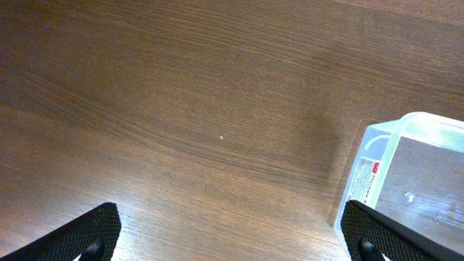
How far is it from the fingertips to the container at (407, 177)? Tell me briefly.
Answer: Measured from the fingertips, the container is 33.7 centimeters away.
